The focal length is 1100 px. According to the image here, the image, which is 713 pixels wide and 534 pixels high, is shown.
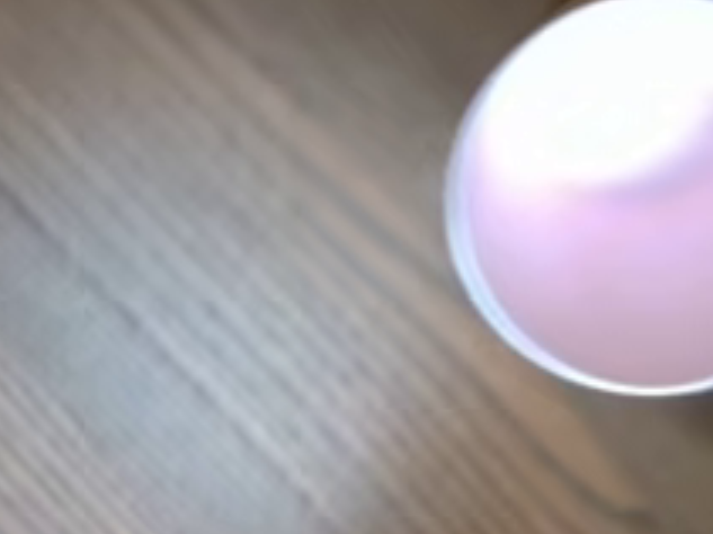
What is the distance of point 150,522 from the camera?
0.349 m

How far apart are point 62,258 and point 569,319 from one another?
158 mm

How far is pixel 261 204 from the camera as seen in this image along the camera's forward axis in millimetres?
300

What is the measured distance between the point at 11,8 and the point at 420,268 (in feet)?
0.402

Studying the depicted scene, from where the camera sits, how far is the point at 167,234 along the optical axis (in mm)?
308

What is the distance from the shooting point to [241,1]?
27.9cm

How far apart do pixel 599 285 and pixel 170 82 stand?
0.125m

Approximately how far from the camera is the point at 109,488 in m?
0.346

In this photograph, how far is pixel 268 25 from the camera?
0.280 meters

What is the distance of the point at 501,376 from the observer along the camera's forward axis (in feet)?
1.008

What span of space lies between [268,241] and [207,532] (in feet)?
0.328

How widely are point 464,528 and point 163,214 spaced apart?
5.00 inches

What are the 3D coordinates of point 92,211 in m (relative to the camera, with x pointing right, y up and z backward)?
(-0.069, 0.015, -0.309)

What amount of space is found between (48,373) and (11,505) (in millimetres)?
50

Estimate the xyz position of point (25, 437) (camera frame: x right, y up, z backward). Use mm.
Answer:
(-96, -51, -343)

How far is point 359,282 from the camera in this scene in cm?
30.3

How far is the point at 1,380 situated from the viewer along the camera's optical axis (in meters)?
0.336

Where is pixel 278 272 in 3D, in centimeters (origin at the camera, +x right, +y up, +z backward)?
(-2.0, -0.1, -30.7)
